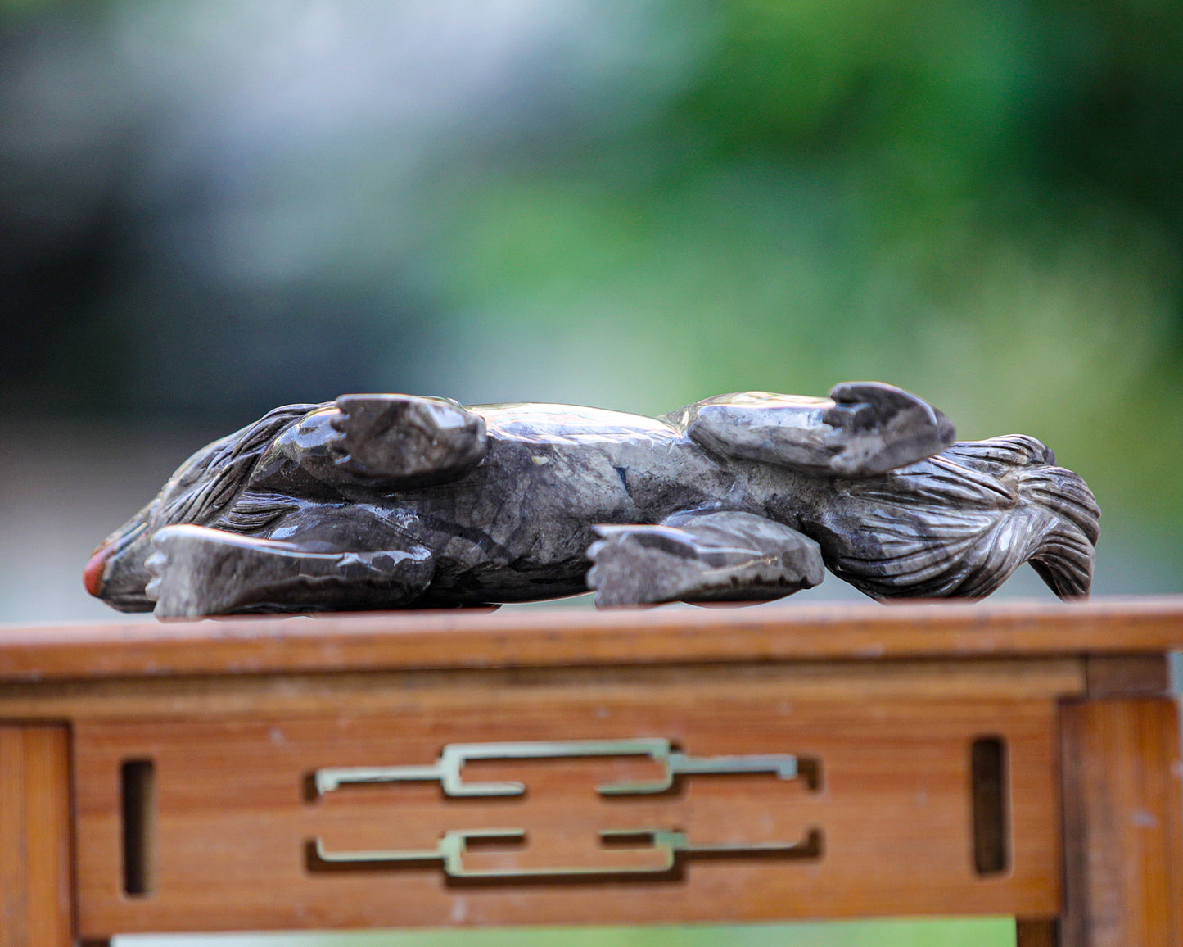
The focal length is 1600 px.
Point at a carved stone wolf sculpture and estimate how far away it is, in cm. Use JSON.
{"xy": [595, 510], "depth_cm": 31.0}
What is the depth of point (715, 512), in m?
0.311
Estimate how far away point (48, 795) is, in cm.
25.1
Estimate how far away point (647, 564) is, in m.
0.288
